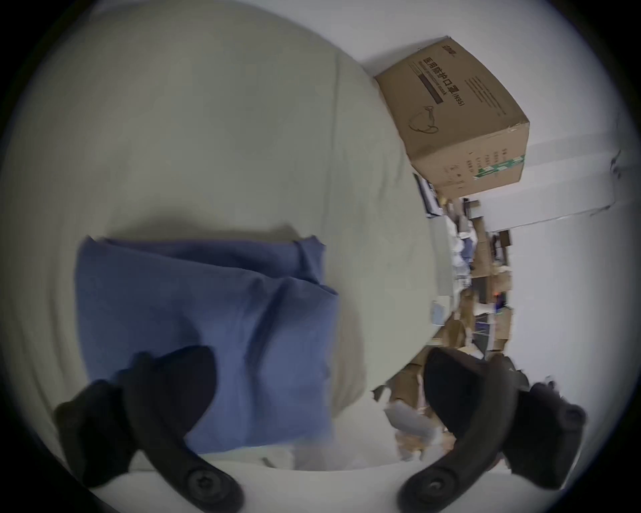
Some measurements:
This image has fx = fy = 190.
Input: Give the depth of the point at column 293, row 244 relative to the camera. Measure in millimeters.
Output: It's about 183 mm away.
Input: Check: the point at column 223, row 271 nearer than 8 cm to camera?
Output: Nope.
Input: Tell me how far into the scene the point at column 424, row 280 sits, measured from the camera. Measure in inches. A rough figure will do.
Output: Maybe 19 in.
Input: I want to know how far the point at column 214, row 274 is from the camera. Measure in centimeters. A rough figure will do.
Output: Maybe 11 cm.
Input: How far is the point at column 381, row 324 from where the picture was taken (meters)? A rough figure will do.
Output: Roughly 0.30 m from the viewpoint.
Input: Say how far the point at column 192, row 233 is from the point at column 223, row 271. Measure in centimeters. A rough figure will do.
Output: Just about 5 cm.
